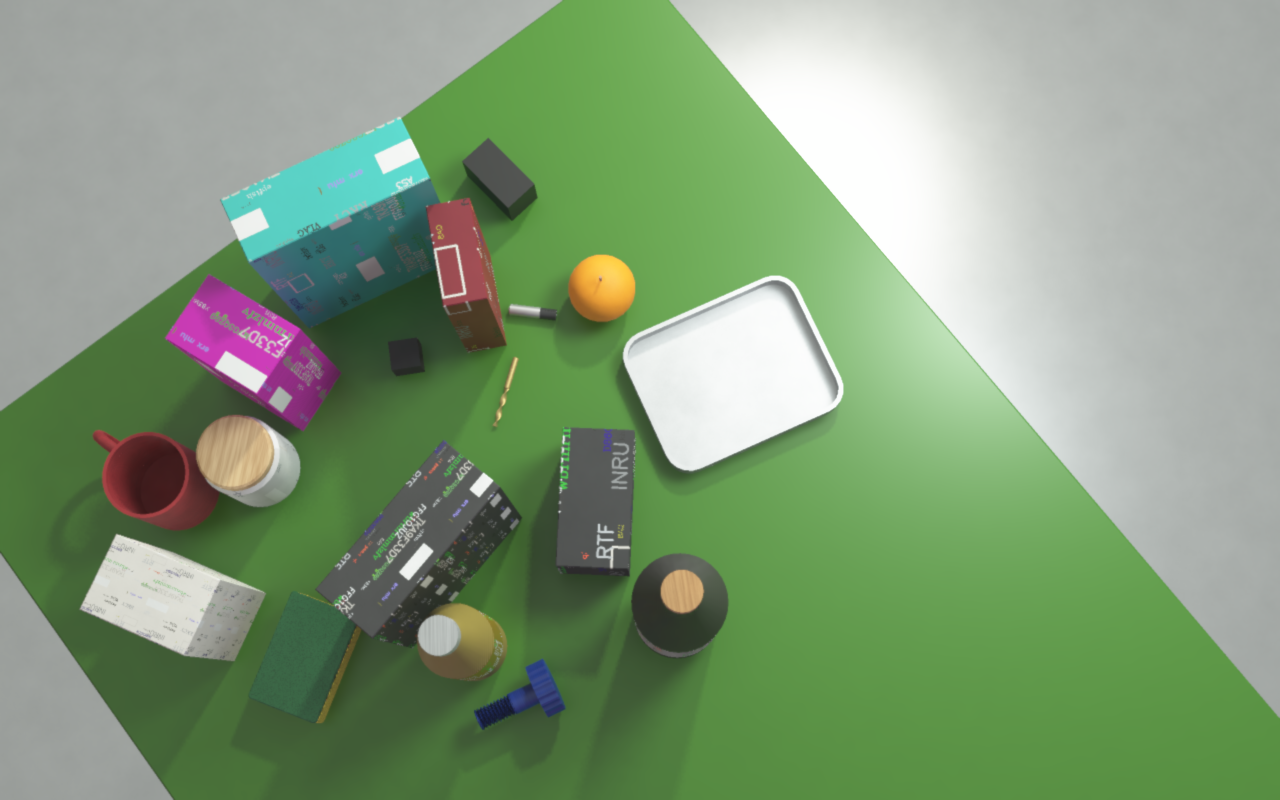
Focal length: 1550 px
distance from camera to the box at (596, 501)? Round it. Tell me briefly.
4 ft.
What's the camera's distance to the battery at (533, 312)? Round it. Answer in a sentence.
The camera is 5 ft from the battery at (533, 312).
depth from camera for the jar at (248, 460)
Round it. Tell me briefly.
4 ft from the camera.
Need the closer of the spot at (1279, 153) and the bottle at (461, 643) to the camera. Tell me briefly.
The bottle at (461, 643).
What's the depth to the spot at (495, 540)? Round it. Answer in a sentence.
That's 4 ft.
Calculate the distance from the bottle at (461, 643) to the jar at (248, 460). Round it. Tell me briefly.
Roughly 1 ft.
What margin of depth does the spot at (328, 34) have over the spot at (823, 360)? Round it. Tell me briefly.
Estimated 3 ft.
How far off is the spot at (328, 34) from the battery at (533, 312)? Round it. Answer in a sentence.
It's about 4 ft.
